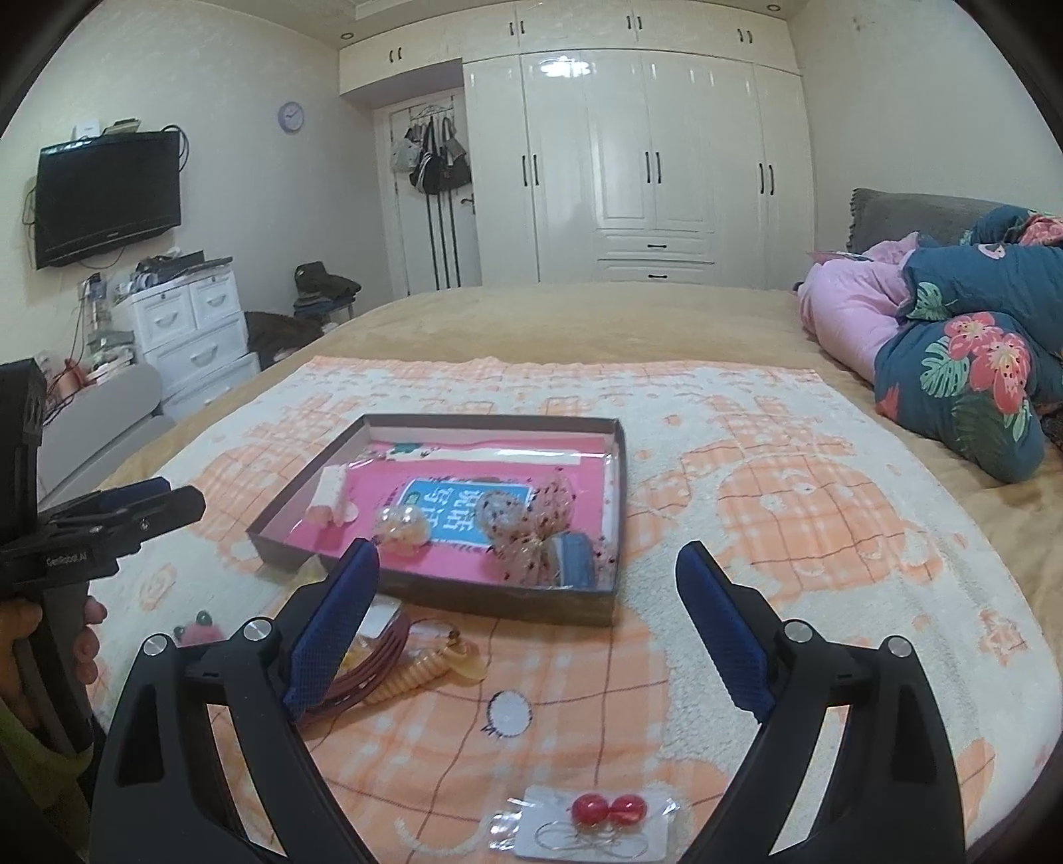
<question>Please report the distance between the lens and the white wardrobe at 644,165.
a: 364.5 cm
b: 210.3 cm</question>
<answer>b: 210.3 cm</answer>
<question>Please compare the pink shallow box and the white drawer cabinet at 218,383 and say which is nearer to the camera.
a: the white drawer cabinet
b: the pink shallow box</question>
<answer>b: the pink shallow box</answer>
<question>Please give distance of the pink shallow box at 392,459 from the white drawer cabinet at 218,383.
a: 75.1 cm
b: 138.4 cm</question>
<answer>b: 138.4 cm</answer>
